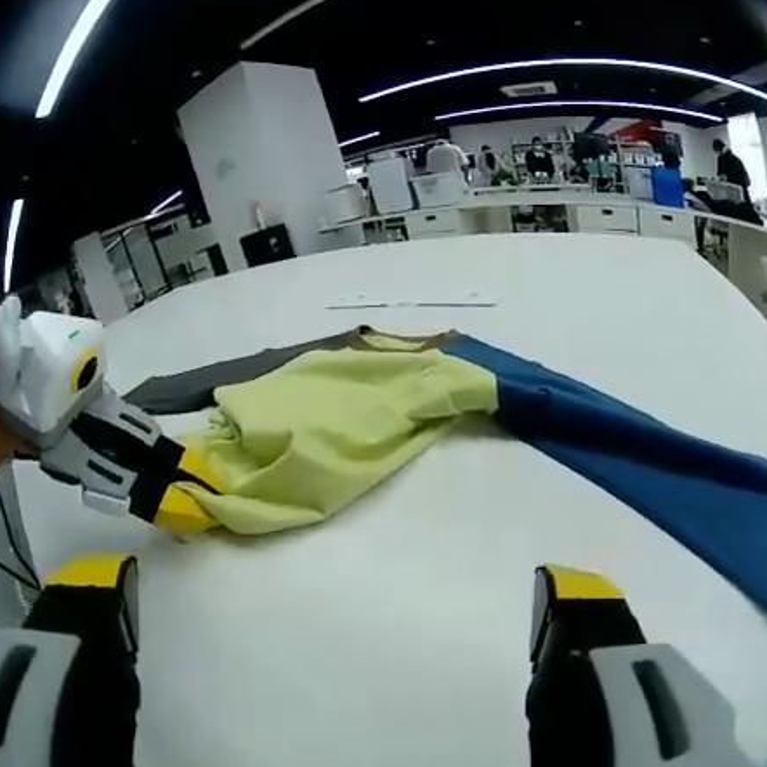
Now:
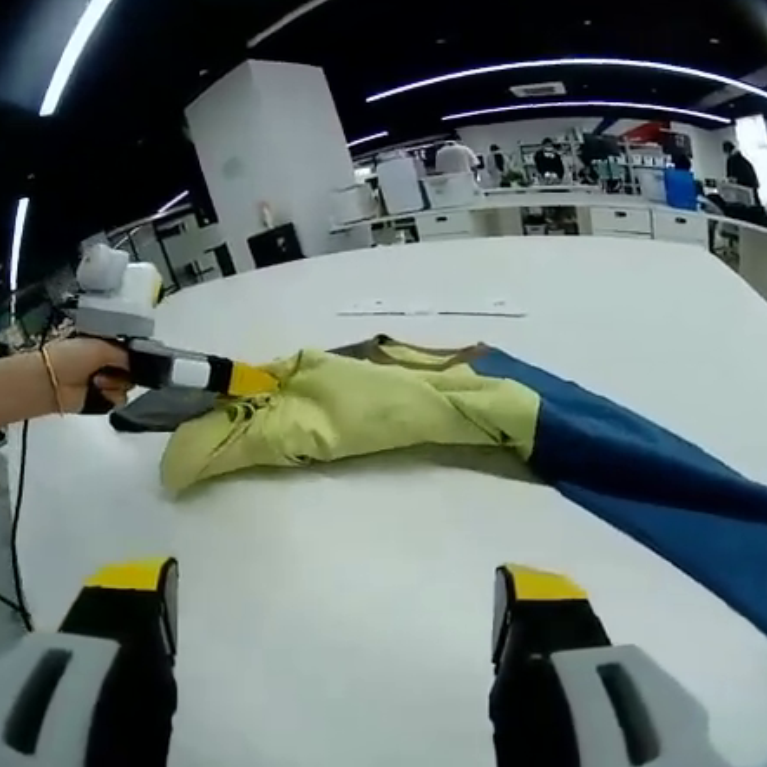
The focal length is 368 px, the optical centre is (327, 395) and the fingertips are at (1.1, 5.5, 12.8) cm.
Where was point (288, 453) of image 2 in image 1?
[274, 436]
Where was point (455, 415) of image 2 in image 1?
[427, 395]
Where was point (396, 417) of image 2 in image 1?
[374, 399]
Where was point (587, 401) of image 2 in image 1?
[545, 378]
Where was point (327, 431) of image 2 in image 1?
[308, 415]
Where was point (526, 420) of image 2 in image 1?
[488, 397]
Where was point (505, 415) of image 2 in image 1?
[470, 393]
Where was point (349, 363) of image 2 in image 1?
[331, 352]
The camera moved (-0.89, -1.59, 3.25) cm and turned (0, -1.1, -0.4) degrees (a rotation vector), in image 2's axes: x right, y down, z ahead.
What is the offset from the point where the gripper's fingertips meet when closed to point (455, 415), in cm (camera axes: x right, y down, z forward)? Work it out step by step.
Same point in image 1: (427, 395)
Lens distortion: too large to triangulate
Depth ≈ 23.1 cm
Right of the camera ≈ 8.4 cm
Down from the camera ≈ 1.3 cm
From the fingertips = (right, down, depth) - fingertips = (8.4, 1.3, 23.1) - (1.1, 5.5, 12.8) = (7.3, -4.2, 10.3) cm
Between the fingers? no
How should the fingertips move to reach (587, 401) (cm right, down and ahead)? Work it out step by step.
Same point in image 1: (545, 378)
Lens distortion: too large to triangulate
Depth ≈ 22.9 cm
Right of the camera ≈ 19.7 cm
Down from the camera ≈ 0.5 cm
From the fingertips = (right, down, depth) - fingertips = (19.7, 0.5, 22.9) - (1.1, 5.5, 12.8) = (18.6, -5.0, 10.1) cm
Between the fingers? no
